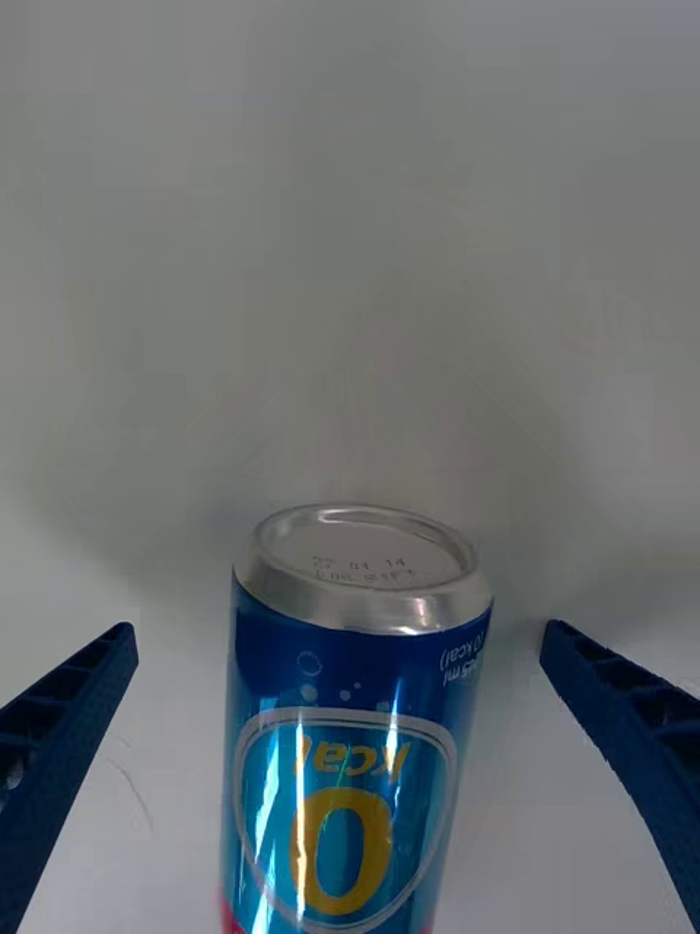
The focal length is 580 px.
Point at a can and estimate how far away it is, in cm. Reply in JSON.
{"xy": [359, 730], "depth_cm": 9.6}
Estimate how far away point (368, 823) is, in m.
0.101
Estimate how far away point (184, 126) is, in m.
0.129
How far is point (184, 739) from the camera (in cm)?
16.9
